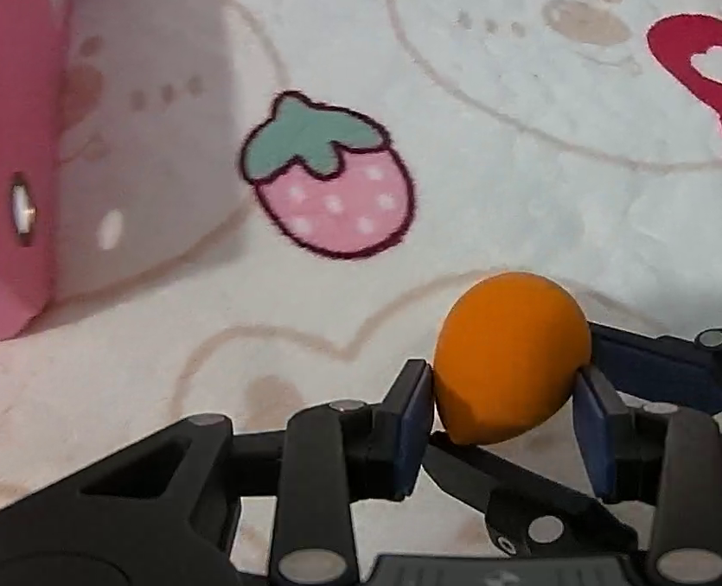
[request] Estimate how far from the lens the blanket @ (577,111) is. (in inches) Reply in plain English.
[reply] The blanket @ (577,111) has a depth from the camera of 10.8 in.
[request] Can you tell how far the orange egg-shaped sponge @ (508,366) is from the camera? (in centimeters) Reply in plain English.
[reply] The orange egg-shaped sponge @ (508,366) appears at a camera distance of 14.9 cm.
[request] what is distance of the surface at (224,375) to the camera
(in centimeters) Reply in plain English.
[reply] The distance from the camera to the surface at (224,375) is 22.1 cm.
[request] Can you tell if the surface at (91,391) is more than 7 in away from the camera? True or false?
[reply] true
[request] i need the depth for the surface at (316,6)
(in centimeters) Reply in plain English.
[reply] From where the picture was taken, the surface at (316,6) is about 28.6 cm away.
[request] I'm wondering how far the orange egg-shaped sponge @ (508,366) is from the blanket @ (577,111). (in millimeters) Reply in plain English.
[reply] The distance of the blanket @ (577,111) from the orange egg-shaped sponge @ (508,366) is about 173 mm.
